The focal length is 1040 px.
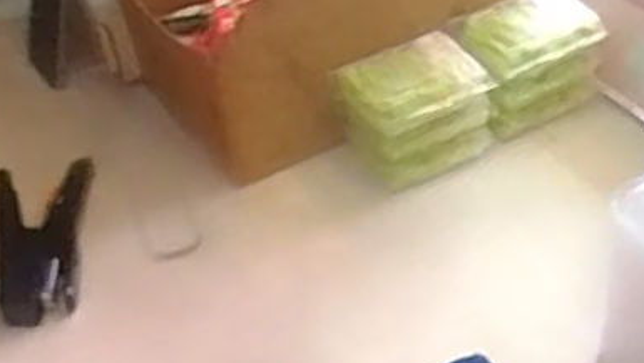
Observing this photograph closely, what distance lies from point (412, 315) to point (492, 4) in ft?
0.974

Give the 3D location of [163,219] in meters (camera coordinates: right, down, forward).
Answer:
(-0.132, 0.031, 0.866)

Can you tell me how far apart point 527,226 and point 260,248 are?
21.4 cm

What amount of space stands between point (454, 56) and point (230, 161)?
0.211 meters

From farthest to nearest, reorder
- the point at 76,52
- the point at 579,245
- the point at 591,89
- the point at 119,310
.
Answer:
1. the point at 76,52
2. the point at 591,89
3. the point at 119,310
4. the point at 579,245

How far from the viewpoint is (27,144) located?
0.956 metres

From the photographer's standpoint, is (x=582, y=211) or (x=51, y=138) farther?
(x=51, y=138)

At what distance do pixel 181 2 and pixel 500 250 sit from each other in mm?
410

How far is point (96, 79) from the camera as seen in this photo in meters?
1.015

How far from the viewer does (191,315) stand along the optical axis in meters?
0.803

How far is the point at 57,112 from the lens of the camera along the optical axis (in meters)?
0.999

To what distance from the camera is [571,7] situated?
33.70 inches

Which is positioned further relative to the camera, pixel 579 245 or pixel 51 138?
pixel 51 138

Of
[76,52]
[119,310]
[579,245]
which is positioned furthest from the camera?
[76,52]

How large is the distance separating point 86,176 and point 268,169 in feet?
0.508

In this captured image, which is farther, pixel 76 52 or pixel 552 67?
pixel 76 52

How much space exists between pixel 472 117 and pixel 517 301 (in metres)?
0.176

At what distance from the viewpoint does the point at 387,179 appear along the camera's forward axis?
2.787 feet

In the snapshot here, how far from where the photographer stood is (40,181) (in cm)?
90.3

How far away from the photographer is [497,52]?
0.827m

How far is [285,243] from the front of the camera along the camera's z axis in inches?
32.95

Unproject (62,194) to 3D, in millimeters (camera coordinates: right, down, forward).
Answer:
(-215, 11, 865)

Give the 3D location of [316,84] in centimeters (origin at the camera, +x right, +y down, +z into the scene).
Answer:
(-0.4, -8.0, 84.6)
